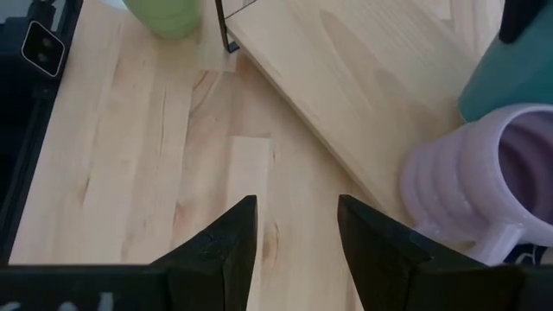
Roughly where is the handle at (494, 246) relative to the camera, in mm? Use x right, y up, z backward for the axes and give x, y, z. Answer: (124, -50, -156)
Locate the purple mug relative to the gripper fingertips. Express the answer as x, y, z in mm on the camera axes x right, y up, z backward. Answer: (110, 7, -55)
